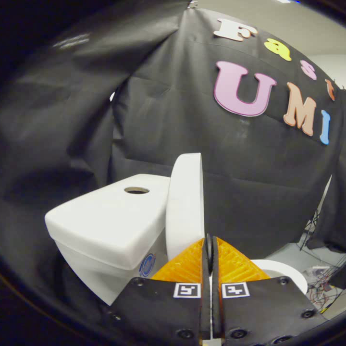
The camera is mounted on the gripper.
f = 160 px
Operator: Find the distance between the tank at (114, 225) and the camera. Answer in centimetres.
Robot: 15.8 cm
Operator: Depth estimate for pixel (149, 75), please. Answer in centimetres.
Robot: 51.1 cm
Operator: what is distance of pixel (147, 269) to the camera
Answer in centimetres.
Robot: 16.0 cm
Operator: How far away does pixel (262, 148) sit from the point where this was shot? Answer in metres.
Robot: 0.633 m
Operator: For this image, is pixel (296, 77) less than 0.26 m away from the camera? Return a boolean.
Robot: False
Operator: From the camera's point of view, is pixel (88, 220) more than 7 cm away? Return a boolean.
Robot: True
